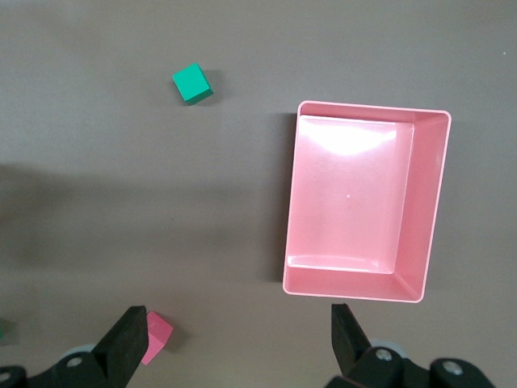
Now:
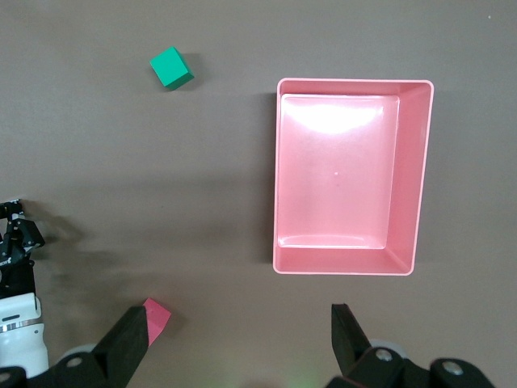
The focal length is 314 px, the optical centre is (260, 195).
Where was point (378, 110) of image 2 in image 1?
[392, 136]
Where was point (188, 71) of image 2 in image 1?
[209, 87]
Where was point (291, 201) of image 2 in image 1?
[302, 221]
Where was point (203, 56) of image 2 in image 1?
[224, 74]
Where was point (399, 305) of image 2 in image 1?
[404, 332]
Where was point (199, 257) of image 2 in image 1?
[205, 272]
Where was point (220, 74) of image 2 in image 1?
[239, 92]
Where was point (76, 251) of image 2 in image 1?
[81, 259]
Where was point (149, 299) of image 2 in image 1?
[151, 312]
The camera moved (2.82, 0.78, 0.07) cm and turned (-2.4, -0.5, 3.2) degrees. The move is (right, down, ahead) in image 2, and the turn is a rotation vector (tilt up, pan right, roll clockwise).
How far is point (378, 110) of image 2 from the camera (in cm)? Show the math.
In image 1: (392, 136)
Lens distortion: small
Without the rotation = (392, 136) rotated by (2.4, 0.5, -3.2) degrees = (393, 115)
Disparity in x = 393 - 378 = 15 px
Pixels from centre = 393 - 260 = 133 px
Depth = (focal length · move right - pixels from centre · move ahead) / disparity = (314 · 2.82 - 133 · 0.07) / 15 = (885.48 - 9.31) / 15 = 876.17 / 15 = 58.4 cm
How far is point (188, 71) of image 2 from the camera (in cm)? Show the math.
In image 1: (209, 87)
Lens distortion: small
Without the rotation = (209, 87) rotated by (2.4, 0.5, -3.2) degrees = (205, 75)
Disparity in x = 205 - 188 = 17 px
Pixels from centre = 205 - 260 = -55 px
Depth = (focal length · move right - pixels from centre · move ahead) / disparity = (314 · 2.82 - (-55) · 0.07) / 17 = (885.48 - (-3.85)) / 17 = 889.33 / 17 = 52.3 cm
